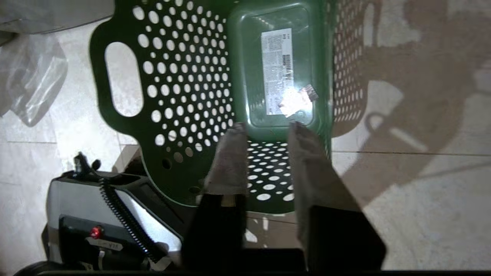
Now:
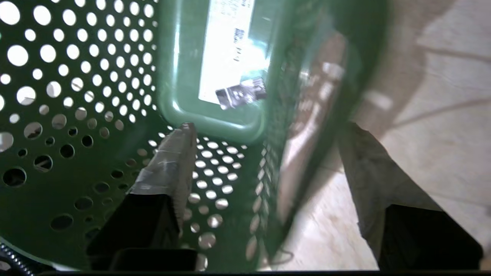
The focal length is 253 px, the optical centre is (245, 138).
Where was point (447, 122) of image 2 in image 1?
[437, 90]
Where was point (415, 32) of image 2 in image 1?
[381, 30]
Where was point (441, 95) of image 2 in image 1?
[421, 69]
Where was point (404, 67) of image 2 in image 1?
[382, 56]
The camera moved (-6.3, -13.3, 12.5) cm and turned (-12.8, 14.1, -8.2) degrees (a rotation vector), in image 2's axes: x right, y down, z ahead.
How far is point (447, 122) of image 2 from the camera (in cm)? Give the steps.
Same point in image 1: (437, 90)
Lens distortion: small
With the camera's turn undone = (437, 90) rotated by (12.8, -14.1, 8.2) degrees = (368, 61)
Disparity in x = 368 - 447 = -79 px
Pixels from centre = 368 - 245 = 123 px
Depth = (focal length × move right - pixels from centre × move ahead) / disparity = (253 × (-6.3) - 123 × 12.5) / (-79) = (-1593.9 - 1537.5) / (-79) = -3131.4 / (-79) = 39.6 cm
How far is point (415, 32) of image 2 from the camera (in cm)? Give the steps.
Same point in image 1: (381, 30)
Lens distortion: small
With the camera's turn undone = (381, 30) rotated by (12.8, -14.1, 8.2) degrees = (337, -11)
Disparity in x = 337 - 415 = -78 px
Pixels from centre = 337 - 245 = 92 px
Depth = (focal length × move right - pixels from centre × move ahead) / disparity = (253 × (-6.3) - 92 × 12.5) / (-78) = (-1593.9 - 1150) / (-78) = -2743.9 / (-78) = 35.2 cm
